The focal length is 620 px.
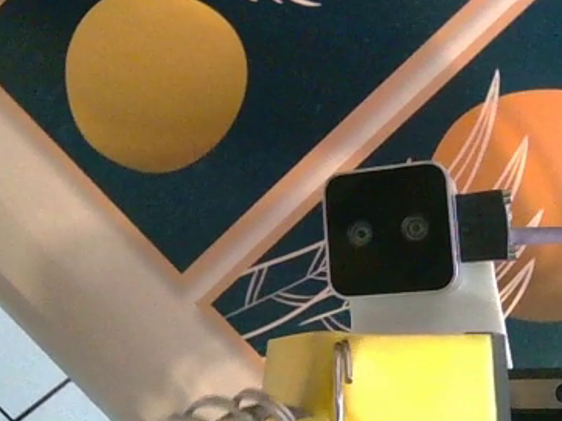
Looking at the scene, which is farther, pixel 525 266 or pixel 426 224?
pixel 525 266

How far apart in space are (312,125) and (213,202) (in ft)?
0.41

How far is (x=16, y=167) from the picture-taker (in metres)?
0.63

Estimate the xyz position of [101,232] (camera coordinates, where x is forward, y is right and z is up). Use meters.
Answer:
(0.630, -0.178, -0.022)

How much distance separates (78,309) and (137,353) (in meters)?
0.07

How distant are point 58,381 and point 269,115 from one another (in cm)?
30.5

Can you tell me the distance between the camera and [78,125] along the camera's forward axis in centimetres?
62.5

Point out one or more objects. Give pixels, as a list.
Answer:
- keyring [339, 398]

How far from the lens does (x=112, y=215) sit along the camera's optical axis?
628 mm

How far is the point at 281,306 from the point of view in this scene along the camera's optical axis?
2.028 ft

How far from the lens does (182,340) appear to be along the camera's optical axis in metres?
0.63

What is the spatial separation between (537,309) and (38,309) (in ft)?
1.66

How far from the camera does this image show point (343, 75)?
59.5 cm

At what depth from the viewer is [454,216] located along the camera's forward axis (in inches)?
7.45

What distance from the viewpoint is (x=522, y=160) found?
583 millimetres

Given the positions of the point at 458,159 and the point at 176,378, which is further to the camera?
the point at 176,378

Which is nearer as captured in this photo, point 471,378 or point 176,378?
point 471,378

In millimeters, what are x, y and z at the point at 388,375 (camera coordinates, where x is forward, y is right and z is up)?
(107, 19, -29)
